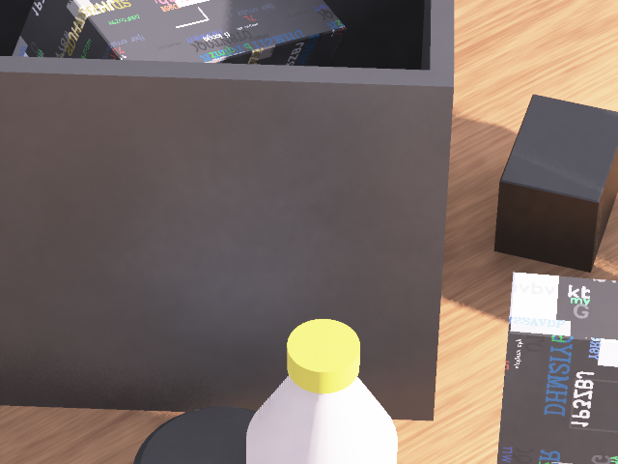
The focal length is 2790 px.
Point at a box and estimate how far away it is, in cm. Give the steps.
Location: (559, 184)
Endpoints: (541, 261), (577, 104)
Size in the image = √((577 − 541)² + (261 − 104)²) = 161 px
Actual size ≈ 8.6 cm
Distance = focal length × actual size / size in the image = 2790 × 8.6 / 161 = 149.0 cm
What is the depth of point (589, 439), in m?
1.227
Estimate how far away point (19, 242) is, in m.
1.301
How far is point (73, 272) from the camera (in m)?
1.313
